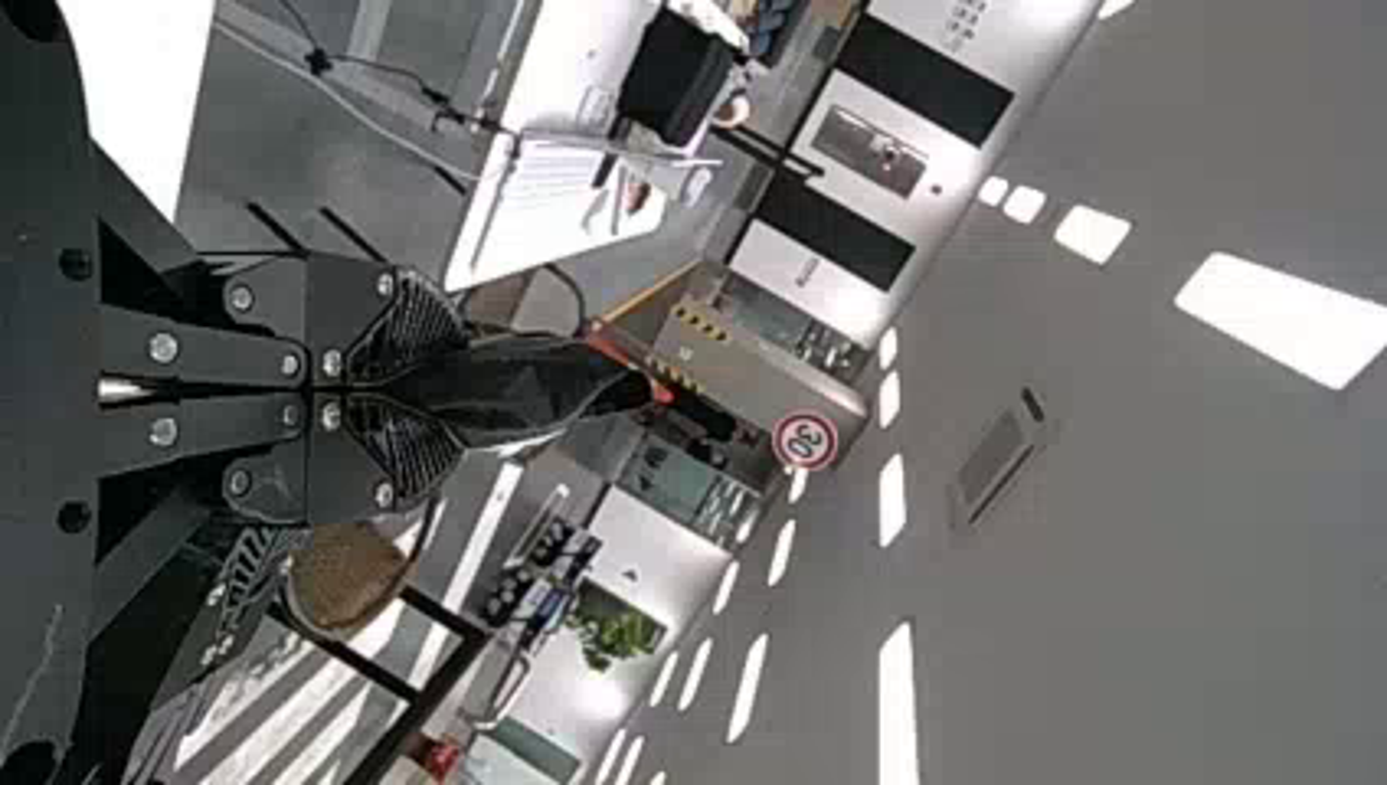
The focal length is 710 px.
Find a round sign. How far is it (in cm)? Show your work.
Location: (806, 433)
Opposite edges: (773, 441), (835, 441)
Span in the image = 835 - 773 = 62 px
True span: about 46.0 cm
Distance = focal length * true span / span in the image = 710 * 46.0 / 62 = 526.8 cm
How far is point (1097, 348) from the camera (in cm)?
363.8
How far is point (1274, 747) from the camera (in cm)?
169.9
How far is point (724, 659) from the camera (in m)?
8.046
